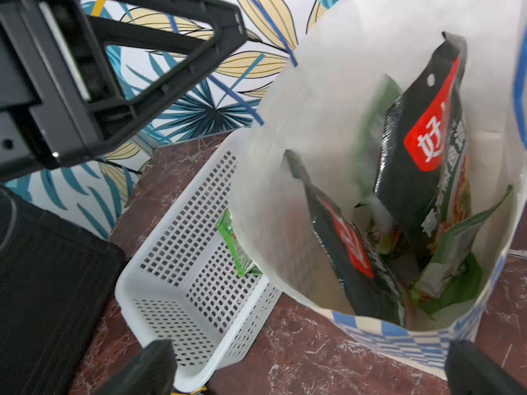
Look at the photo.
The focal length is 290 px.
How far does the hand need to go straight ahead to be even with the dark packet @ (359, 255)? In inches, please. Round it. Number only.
4
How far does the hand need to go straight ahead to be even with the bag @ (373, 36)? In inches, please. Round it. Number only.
12
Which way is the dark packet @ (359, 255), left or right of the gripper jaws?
right
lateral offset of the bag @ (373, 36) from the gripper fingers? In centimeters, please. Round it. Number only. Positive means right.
7
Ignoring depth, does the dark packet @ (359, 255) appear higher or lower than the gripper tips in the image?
higher
